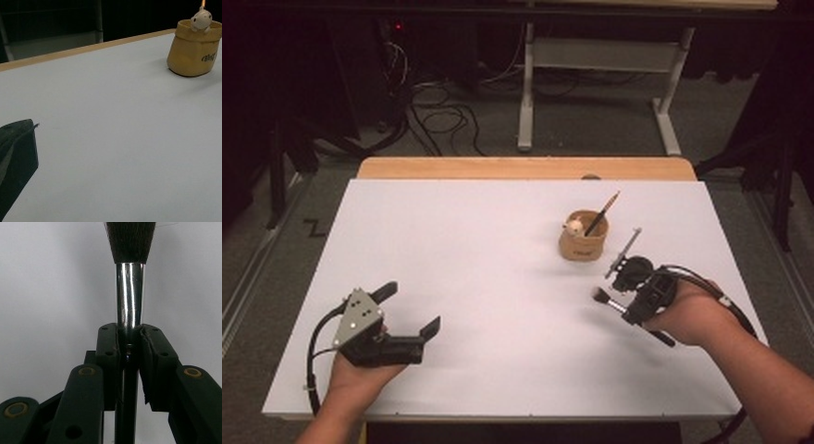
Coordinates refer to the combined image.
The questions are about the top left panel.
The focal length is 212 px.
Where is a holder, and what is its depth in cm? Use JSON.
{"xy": [194, 52], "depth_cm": 33.0}
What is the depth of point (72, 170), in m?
0.193
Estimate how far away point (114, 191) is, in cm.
17.6
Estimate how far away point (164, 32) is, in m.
0.661
